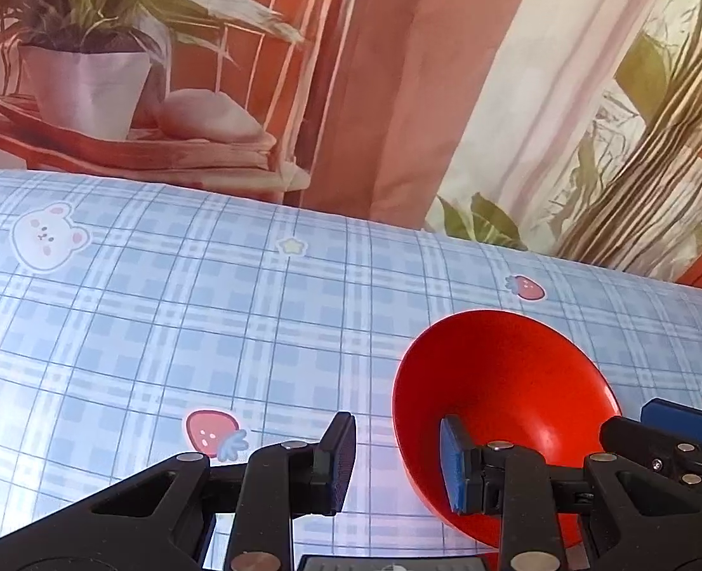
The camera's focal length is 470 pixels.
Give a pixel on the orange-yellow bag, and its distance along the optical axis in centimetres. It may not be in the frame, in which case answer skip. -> skip
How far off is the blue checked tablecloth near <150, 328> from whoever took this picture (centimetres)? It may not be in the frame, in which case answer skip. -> 24.8 cm.
